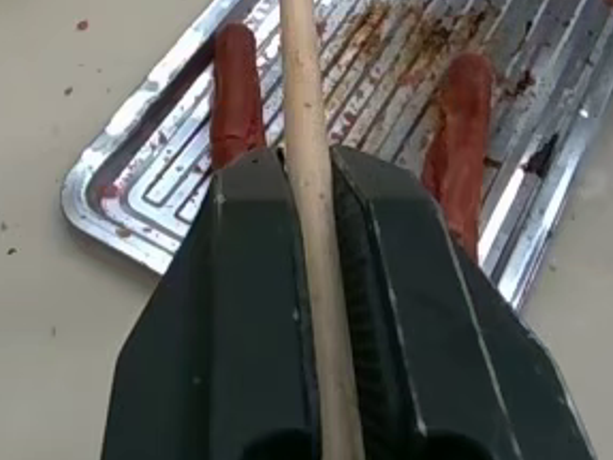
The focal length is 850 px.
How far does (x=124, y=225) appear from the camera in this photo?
25.9 centimetres

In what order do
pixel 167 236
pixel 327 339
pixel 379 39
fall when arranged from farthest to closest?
pixel 379 39
pixel 167 236
pixel 327 339

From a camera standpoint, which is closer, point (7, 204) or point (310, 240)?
point (310, 240)

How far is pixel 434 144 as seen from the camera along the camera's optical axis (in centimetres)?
27.9

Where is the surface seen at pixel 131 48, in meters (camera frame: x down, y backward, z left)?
(-0.067, -0.303, 0.065)

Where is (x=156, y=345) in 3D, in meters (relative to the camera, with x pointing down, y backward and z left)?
(0.009, -0.068, 0.012)

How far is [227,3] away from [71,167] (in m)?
0.087

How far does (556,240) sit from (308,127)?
0.190 m

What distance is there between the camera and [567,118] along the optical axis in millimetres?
288

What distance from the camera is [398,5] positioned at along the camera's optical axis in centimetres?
31.4

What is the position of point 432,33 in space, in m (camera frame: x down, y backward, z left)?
(-0.072, -0.307, -0.046)

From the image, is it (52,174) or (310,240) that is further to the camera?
(52,174)

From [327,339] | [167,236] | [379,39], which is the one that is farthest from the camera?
[379,39]

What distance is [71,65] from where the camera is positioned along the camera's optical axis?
0.297 meters

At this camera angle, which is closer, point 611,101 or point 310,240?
point 310,240

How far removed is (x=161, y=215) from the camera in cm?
26.3

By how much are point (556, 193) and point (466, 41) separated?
6.9 cm

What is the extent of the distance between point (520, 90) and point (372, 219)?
0.233 m

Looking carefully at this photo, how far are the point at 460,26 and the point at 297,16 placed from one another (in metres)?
0.206

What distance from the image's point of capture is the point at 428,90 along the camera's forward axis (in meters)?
0.293

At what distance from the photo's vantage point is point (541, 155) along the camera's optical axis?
0.281m

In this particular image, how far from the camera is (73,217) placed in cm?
25.6

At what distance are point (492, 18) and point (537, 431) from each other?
0.271m
